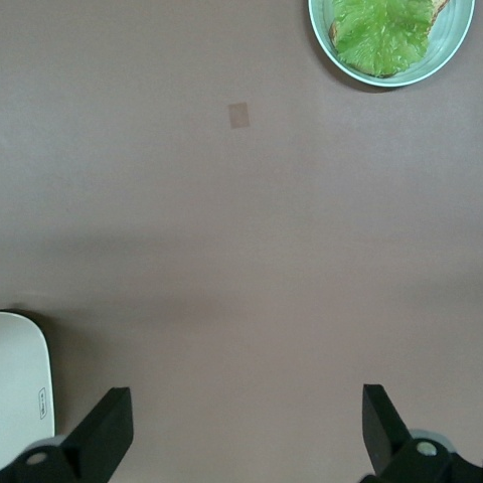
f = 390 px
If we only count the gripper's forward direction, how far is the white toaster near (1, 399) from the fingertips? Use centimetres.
25.2 cm

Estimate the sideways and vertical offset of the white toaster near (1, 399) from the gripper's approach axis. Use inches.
11.5 in to the left / 5.2 in down

